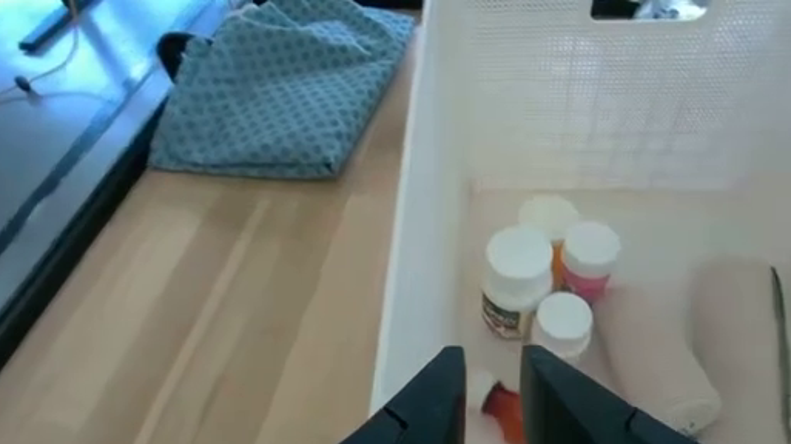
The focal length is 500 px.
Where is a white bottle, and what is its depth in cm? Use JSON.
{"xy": [517, 282], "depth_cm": 34.5}
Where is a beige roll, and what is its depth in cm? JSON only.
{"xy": [662, 378], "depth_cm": 33.4}
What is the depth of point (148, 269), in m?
0.468
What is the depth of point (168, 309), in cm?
44.2
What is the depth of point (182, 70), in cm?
58.6
